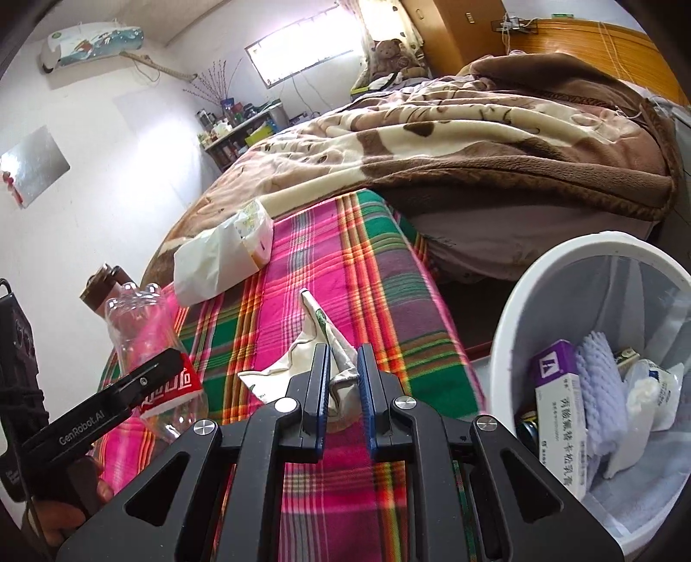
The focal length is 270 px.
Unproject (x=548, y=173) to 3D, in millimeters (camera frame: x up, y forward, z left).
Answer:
(179, 291, -328)

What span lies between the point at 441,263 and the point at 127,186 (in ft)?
5.659

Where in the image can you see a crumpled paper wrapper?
(311,346)

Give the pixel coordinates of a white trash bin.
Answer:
(510, 328)

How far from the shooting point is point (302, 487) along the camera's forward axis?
0.130 m

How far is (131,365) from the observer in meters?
0.144

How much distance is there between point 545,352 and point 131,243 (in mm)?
1702

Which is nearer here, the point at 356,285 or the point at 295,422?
the point at 295,422

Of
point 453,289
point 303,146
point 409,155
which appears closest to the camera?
point 453,289

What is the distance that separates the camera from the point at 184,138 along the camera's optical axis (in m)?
1.688

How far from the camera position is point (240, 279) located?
0.290 metres

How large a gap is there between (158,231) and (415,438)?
5.883 feet

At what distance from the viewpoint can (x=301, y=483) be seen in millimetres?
132

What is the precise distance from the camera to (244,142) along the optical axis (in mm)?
2048

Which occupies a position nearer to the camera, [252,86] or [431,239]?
[431,239]

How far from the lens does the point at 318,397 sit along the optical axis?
8.3 cm

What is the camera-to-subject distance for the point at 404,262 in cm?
22.6

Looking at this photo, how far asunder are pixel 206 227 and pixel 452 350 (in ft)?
2.212

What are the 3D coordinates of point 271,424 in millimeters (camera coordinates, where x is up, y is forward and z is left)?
(-39, 67, 19)
